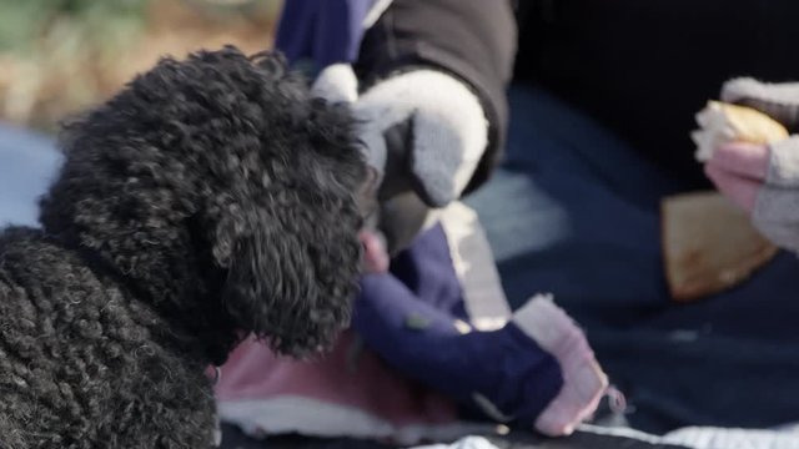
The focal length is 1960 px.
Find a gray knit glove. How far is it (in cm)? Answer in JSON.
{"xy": [413, 141], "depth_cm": 130.3}
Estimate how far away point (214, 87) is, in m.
1.134
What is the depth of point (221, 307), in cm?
114.3
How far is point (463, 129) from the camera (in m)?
1.311
